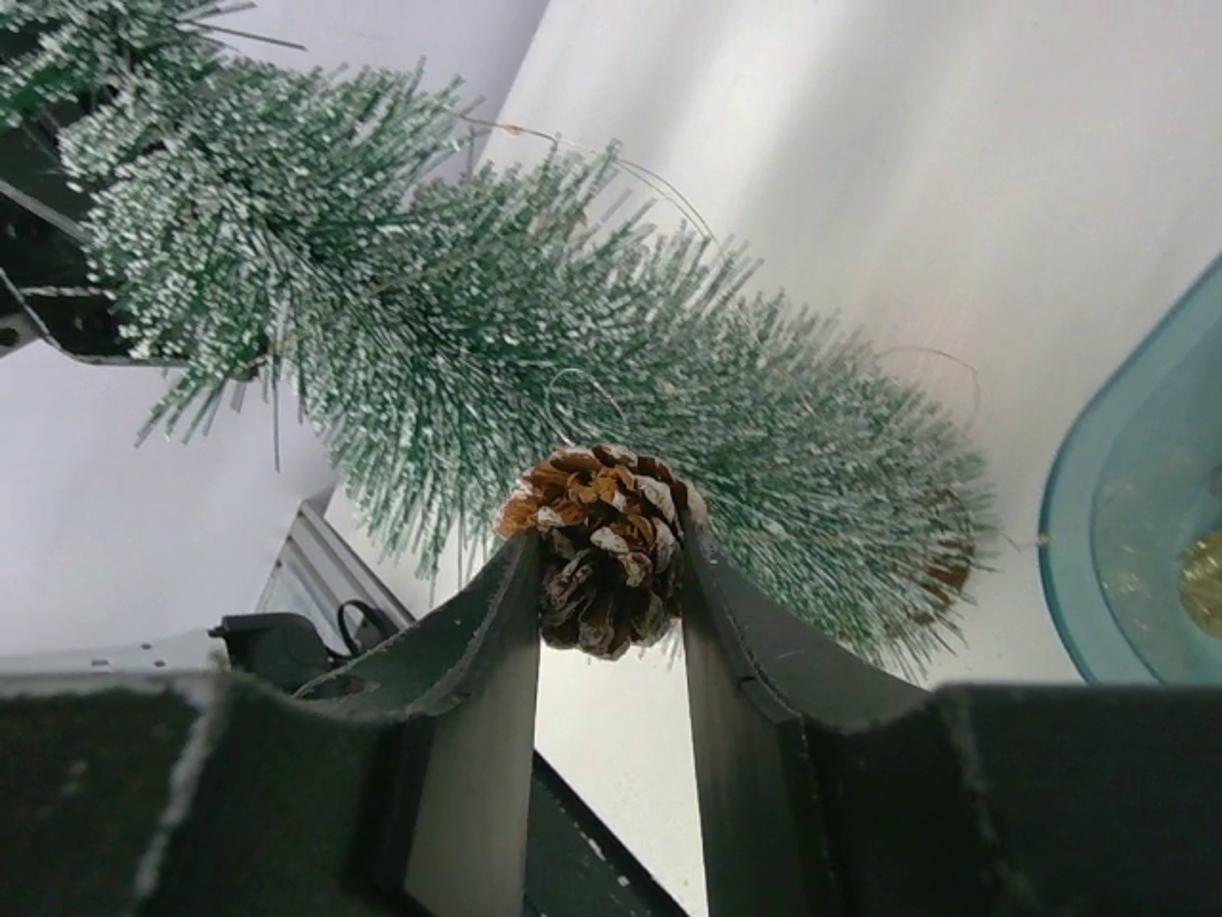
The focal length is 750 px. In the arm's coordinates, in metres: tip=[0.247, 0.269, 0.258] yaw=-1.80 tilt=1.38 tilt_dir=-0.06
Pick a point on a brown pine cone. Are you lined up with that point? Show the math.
Brown pine cone: at (608, 549)
Spot straight below the gripper: (613, 547)
Error right in the image: about 0.007 m
Error up in the image: about -0.004 m
Image right, in the arm's axes = (cos(yaw), sin(yaw)) = (cos(-1.80), sin(-1.80)) = (-0.227, -0.974)
Image up, in the arm's axes = (-sin(yaw), cos(yaw)) = (0.974, -0.227)
Move = error right * image right + error up * image up = 0.007 * (-0.227, -0.974) + (-0.004) * (0.974, -0.227) = (-0.005, -0.006) m
New position = tip + move = (0.247, 0.269) + (-0.005, -0.006) = (0.242, 0.263) m
Length of the move = sqrt((-0.005)^2 + (-0.006)^2) = 0.008 m
Lined up (within 0.02 m)? 0.008 < 0.02, so yes
